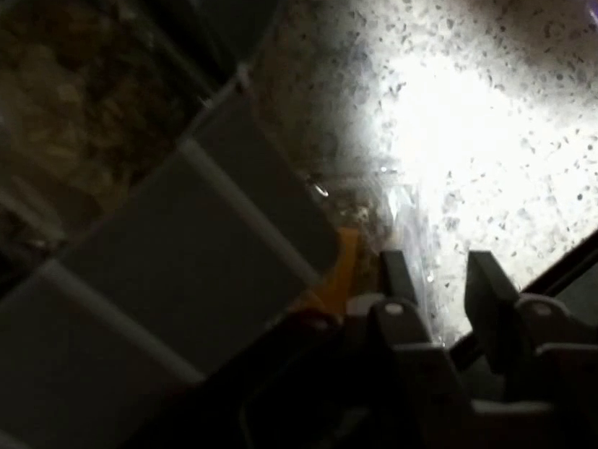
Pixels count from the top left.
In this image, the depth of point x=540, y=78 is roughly 213 mm.
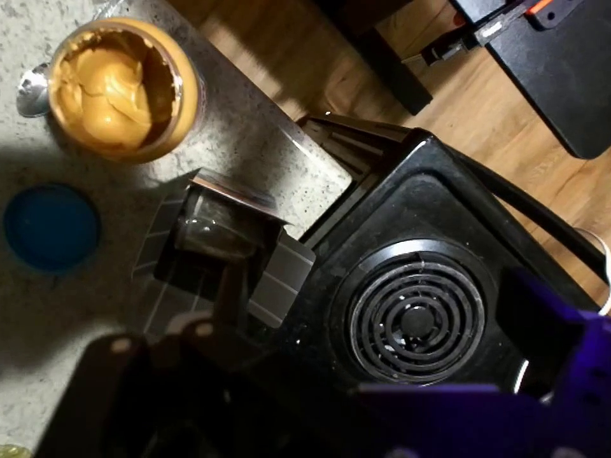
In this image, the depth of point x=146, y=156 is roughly 322 mm.
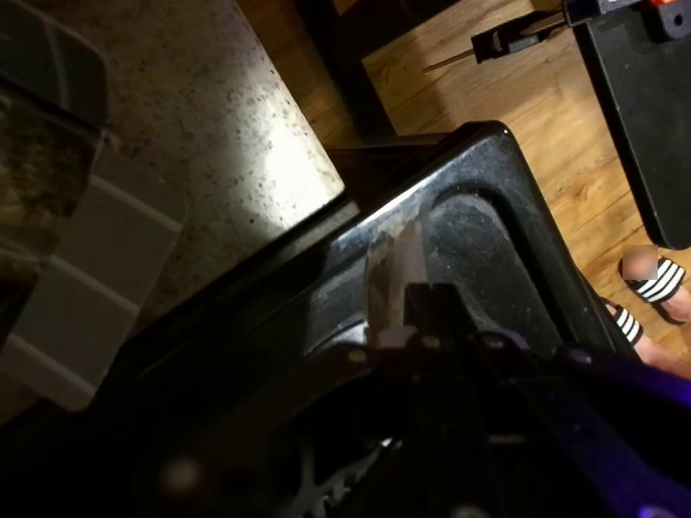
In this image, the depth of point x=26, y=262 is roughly 226 mm.
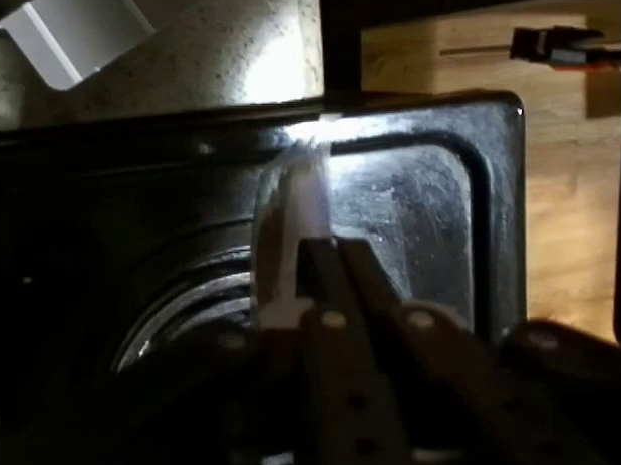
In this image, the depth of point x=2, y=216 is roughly 326 mm.
